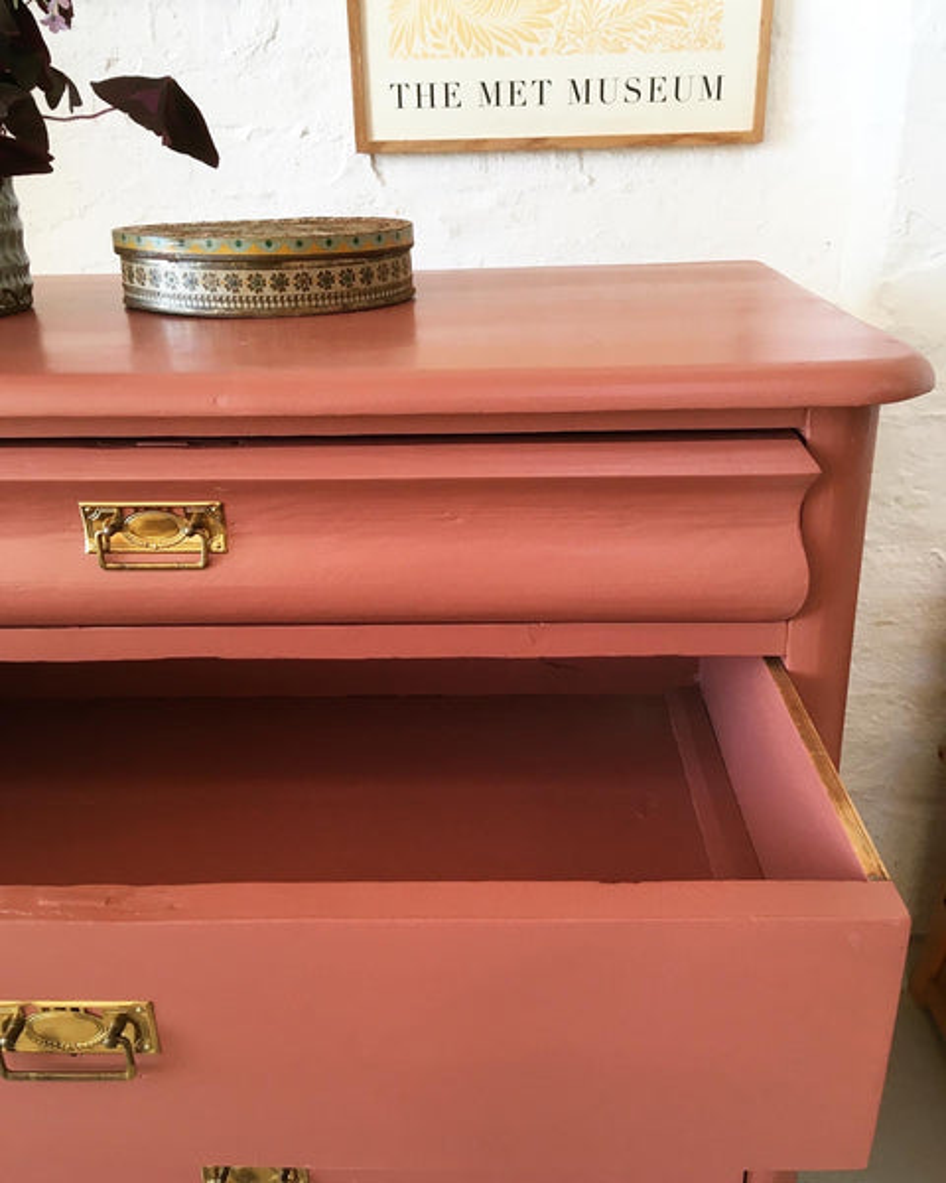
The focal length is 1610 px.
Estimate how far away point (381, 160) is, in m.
1.398
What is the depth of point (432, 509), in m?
0.977
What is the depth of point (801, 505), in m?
0.980
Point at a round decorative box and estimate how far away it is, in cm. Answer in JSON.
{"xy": [267, 265], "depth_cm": 109.2}
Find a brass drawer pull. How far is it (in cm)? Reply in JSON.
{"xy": [154, 535], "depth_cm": 98.5}
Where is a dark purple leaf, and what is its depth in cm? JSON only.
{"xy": [162, 113], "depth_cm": 104.8}
